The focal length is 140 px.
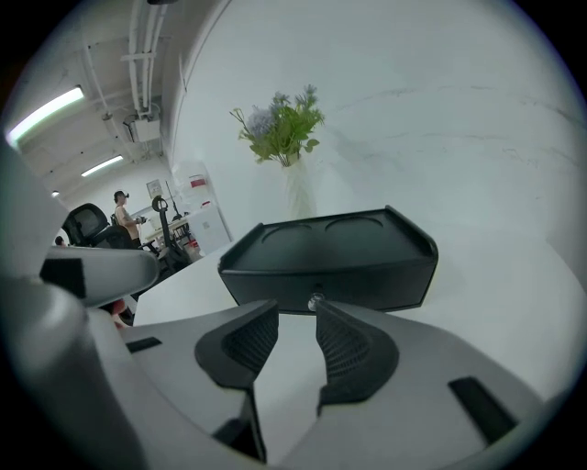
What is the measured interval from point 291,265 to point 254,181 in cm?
62.4

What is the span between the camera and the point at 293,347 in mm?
136

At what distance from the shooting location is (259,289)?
0.485ft

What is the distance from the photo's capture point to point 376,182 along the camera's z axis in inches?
12.55

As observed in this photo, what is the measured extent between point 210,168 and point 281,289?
123.3 centimetres

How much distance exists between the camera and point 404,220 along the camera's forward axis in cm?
14.9

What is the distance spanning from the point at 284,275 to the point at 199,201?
1324mm

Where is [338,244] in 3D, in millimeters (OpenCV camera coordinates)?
(49, 13, 159)

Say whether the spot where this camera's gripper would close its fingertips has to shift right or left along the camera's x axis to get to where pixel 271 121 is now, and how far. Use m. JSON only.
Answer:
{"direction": "left", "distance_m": 0.037}

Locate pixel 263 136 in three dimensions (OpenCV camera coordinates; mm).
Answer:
(-59, -169, 211)

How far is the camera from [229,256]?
0.558ft

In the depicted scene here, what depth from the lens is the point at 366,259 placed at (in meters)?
0.124

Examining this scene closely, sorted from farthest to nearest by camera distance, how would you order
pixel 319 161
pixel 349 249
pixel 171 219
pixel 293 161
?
pixel 171 219 → pixel 319 161 → pixel 293 161 → pixel 349 249

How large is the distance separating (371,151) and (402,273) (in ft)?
1.038

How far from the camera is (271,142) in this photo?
0.748 ft

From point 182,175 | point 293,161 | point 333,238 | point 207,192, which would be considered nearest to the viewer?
point 333,238

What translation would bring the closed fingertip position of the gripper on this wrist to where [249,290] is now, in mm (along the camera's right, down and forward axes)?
(-48, 14, 44)

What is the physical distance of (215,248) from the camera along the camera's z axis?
120.7 centimetres

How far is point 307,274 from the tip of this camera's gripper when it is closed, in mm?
30

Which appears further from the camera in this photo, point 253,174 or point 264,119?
point 253,174

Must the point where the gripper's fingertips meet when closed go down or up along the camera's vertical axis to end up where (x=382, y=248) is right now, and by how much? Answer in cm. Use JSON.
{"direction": "up", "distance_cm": 3.7}

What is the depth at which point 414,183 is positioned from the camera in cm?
25.9

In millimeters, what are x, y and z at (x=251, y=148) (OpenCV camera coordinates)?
(-86, -161, 233)

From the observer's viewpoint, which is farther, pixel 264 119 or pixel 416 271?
pixel 264 119

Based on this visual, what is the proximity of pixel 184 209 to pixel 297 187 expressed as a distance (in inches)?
51.11

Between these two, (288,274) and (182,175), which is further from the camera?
(182,175)

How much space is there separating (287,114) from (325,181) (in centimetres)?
23.9
